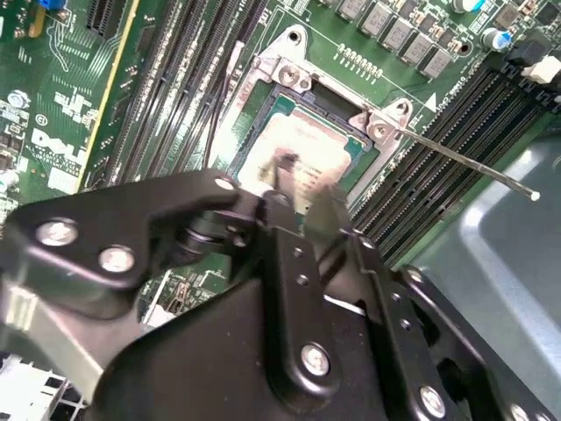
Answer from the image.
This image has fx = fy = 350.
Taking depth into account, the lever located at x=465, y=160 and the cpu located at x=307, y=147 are 6.5 cm apart.
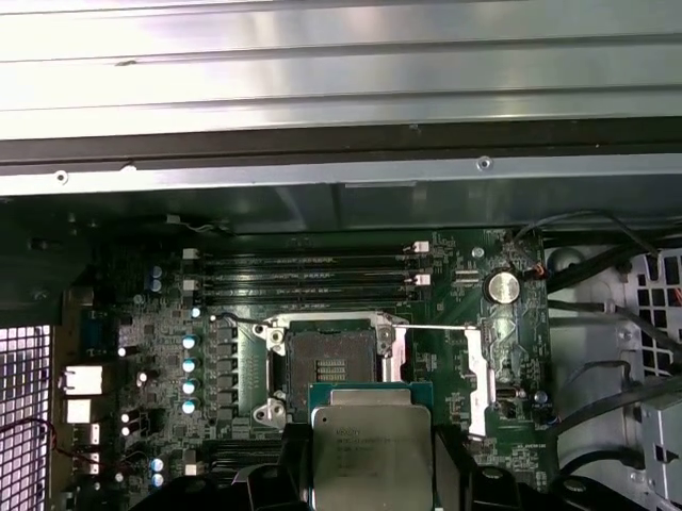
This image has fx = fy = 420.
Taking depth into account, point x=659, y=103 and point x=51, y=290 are 42.5 cm apart.
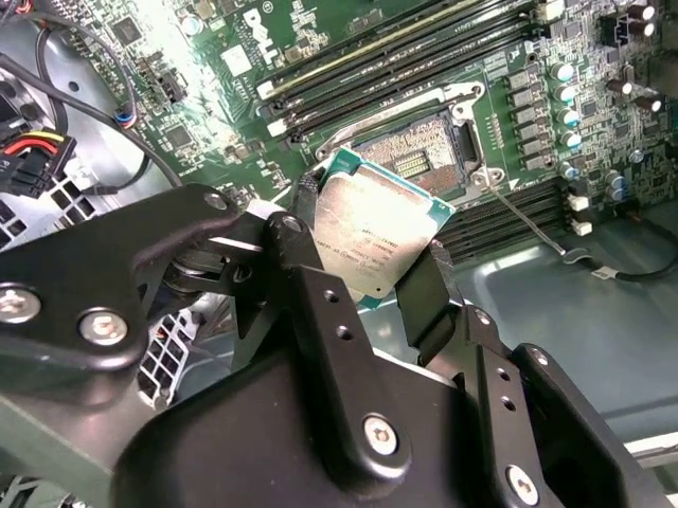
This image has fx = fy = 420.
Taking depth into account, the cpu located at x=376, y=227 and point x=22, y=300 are 10.6 cm apart.
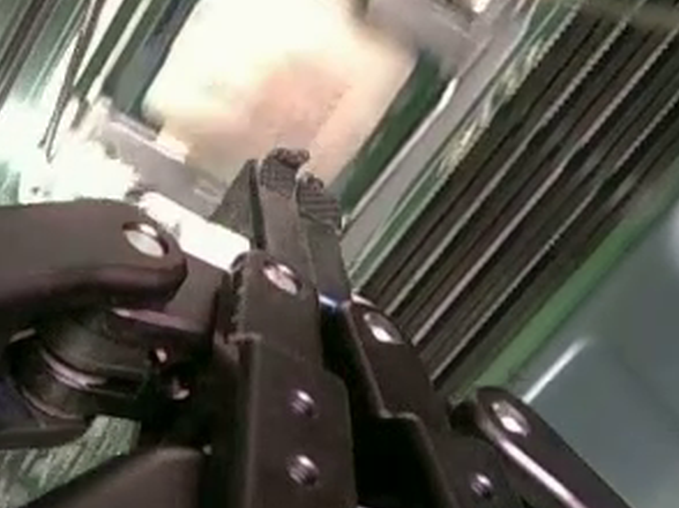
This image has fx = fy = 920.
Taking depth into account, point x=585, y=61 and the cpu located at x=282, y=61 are 6.2 cm apart.
